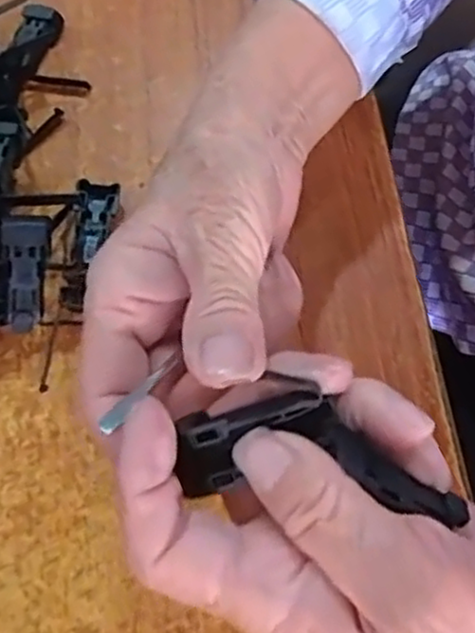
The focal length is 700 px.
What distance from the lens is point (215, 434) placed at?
0.21 m

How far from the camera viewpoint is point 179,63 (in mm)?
374

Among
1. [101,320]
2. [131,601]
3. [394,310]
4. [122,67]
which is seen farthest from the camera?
[122,67]

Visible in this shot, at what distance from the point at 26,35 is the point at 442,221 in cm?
26.2

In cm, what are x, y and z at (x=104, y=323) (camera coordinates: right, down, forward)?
(-4.1, 0.1, 22.5)

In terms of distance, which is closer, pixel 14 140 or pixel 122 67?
pixel 14 140

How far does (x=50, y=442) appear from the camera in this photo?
308 mm

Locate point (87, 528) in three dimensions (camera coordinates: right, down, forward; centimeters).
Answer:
(-5.9, 8.0, 29.7)

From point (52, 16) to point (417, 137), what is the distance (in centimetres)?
23.6

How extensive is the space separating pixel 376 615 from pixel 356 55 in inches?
7.98

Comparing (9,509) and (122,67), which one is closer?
(9,509)

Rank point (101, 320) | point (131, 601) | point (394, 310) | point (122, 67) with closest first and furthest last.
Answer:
point (101, 320)
point (131, 601)
point (394, 310)
point (122, 67)

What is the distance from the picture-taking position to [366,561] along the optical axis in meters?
0.18

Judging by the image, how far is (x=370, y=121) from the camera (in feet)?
1.15

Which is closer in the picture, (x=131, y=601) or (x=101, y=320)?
(x=101, y=320)

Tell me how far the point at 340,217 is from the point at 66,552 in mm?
184

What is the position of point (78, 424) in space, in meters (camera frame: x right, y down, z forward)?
(-0.067, 0.042, 0.309)

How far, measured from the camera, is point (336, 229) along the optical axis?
32.9 centimetres

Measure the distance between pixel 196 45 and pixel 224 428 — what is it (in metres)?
0.25

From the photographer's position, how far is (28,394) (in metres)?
0.32

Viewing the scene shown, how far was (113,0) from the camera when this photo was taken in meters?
0.40

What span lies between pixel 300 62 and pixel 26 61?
0.18 meters

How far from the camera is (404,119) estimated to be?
443 mm
